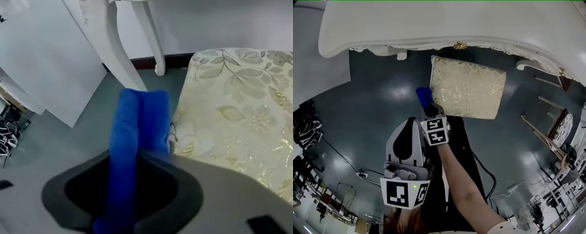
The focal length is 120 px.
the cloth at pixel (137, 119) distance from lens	0.113 m
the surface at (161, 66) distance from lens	0.697 m
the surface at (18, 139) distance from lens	0.913 m
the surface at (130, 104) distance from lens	0.112 m
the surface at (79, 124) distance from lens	0.793 m
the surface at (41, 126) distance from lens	0.914 m
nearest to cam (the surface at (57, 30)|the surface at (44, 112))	the surface at (57, 30)
